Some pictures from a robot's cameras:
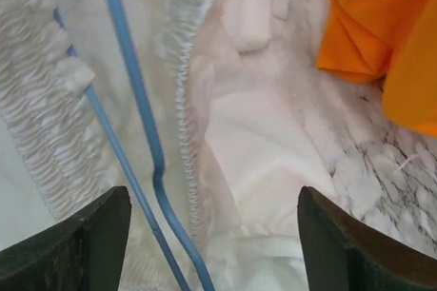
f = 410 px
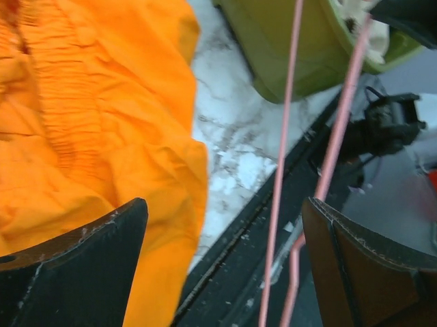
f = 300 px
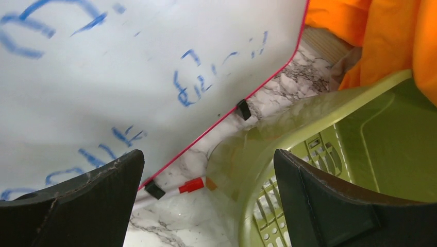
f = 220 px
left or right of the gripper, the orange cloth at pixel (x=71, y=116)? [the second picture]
Left.

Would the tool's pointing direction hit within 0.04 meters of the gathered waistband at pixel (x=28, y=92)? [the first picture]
No.

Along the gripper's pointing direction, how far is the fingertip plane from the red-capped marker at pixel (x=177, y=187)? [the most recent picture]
0.050 meters.

